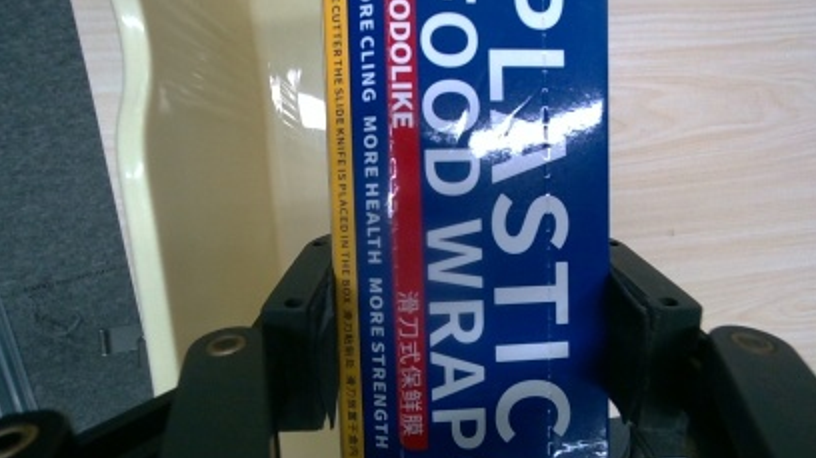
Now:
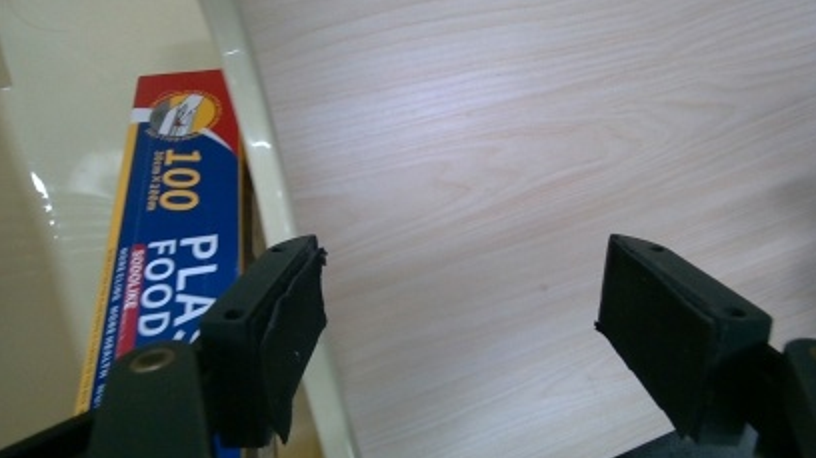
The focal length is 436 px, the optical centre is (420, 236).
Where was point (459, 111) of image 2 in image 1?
[634, 49]
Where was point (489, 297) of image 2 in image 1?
[620, 231]
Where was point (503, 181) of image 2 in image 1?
[658, 124]
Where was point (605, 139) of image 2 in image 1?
[764, 102]
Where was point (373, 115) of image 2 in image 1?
hidden
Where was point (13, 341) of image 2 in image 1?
[247, 173]
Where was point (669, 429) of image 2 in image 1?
hidden
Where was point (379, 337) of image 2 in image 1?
hidden
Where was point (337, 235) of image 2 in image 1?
hidden
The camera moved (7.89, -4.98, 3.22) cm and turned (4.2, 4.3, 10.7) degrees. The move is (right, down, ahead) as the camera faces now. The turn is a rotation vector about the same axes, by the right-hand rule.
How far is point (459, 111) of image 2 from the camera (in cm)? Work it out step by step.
Same point in image 1: (634, 49)
Lens distortion: small
With the camera's turn undone = (634, 49) rotated by (-4.2, -4.3, -10.7) degrees = (556, 59)
Shift in x = 556 - 459 = 97 px
Pixels from centre = 556 - 420 = 136 px
Depth = (focal length × move right - pixels from centre × move ahead) / shift = (436 × 7.89 - 136 × 3.22) / 97 = (3440.04 - 437.92) / 97 = 3002.12 / 97 = 30.9 cm
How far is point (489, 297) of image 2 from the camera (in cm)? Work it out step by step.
Same point in image 1: (620, 231)
Lens distortion: small
With the camera's turn undone = (620, 231) rotated by (-4.2, -4.3, -10.7) degrees = (580, 230)
Shift in x = 580 - 489 = 91 px
Pixels from centre = 580 - 420 = 160 px
Depth = (focal length × move right - pixels from centre × move ahead) / shift = (436 × 7.89 - 160 × 3.22) / 91 = (3440.04 - 515.2) / 91 = 2924.84 / 91 = 32.1 cm
